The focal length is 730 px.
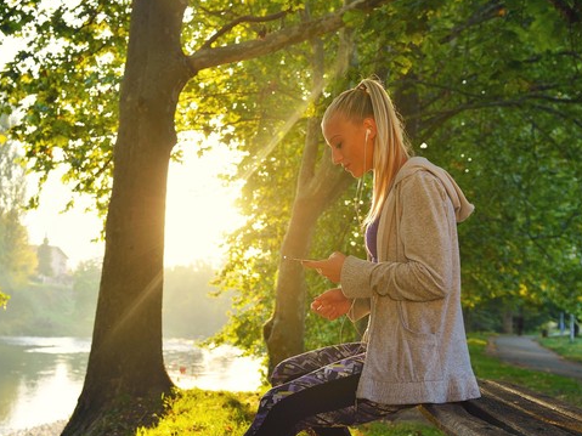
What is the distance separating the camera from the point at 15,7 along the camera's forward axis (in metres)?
9.36

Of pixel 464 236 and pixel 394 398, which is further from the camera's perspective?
pixel 464 236

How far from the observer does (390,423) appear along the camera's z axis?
826cm

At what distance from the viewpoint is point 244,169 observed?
15.3m

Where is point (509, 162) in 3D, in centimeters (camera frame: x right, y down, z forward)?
(470, -122, 1628)

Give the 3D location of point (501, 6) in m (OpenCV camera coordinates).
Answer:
(2.72, -2.76, 9.75)

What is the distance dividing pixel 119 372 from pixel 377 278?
17.0ft

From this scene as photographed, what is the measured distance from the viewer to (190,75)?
7.83 metres

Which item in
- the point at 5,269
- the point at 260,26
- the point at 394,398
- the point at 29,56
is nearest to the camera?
the point at 394,398

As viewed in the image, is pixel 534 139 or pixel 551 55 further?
pixel 534 139

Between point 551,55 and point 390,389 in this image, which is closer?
point 390,389

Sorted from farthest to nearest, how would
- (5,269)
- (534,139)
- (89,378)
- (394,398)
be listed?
1. (5,269)
2. (534,139)
3. (89,378)
4. (394,398)

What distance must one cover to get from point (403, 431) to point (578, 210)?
12.8 m

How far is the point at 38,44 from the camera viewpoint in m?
9.84

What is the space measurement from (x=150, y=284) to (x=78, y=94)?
425cm

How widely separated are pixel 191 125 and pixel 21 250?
227ft

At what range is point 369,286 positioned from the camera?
289 cm

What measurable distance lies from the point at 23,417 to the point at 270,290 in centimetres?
1969

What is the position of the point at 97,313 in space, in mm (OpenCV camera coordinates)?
(-2087, 1035, 7715)

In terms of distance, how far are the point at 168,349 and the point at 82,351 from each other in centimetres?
879

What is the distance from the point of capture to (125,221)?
7.45m

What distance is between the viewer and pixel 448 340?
9.63ft

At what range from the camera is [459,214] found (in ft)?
10.3
